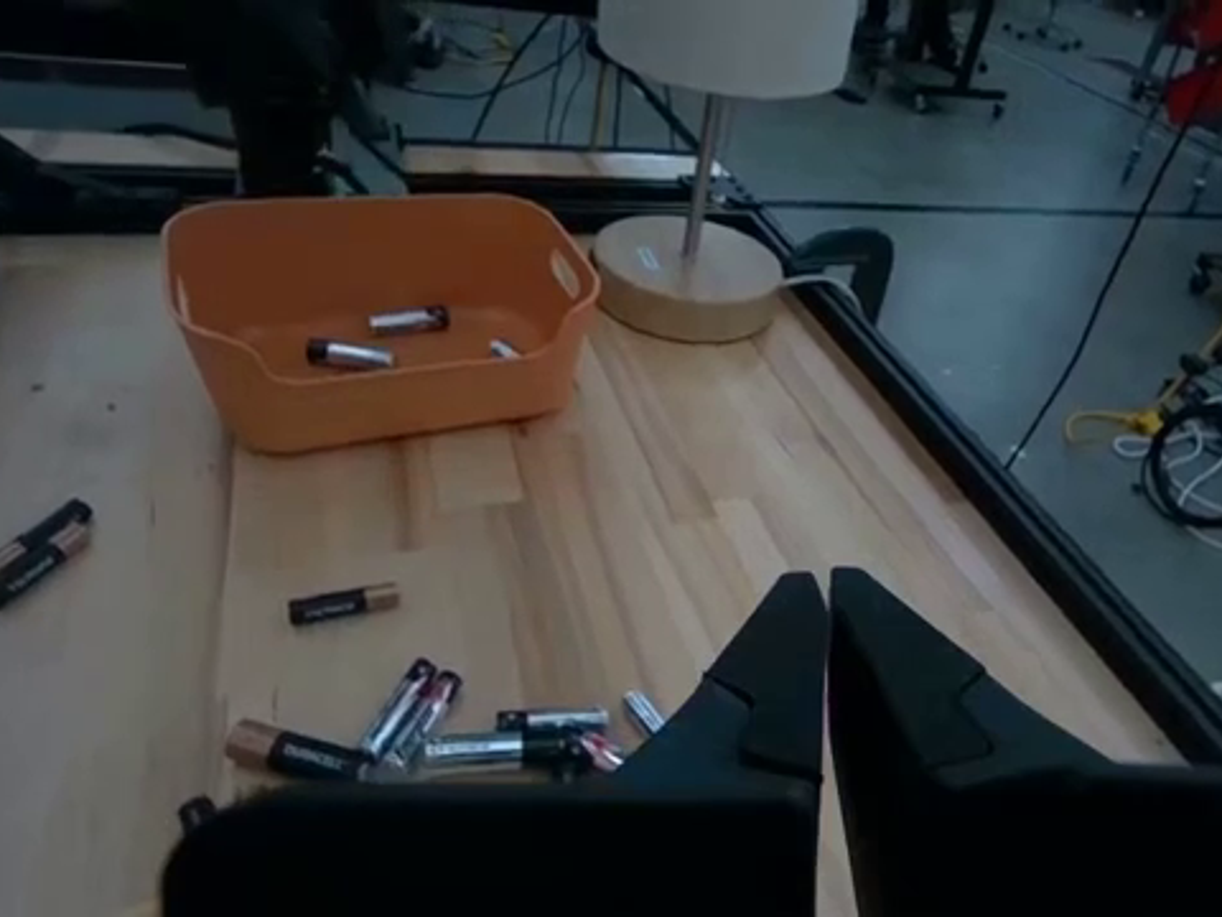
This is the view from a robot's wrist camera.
Does the width of the orange tray at (288, 268) exceed 0.3 m?
Nope
Identify the direction, left or right, in which the orange tray at (288, 268) must move to be horizontally centred in the picture.
Right
Measured from the camera's view, what's the offset of the battery at (339, 355) from the orange tray at (288, 268) in left/right, up/down and forward/back? Report lengths in m. Round it.
Right by 0.03 m, down by 0.05 m, back by 0.00 m
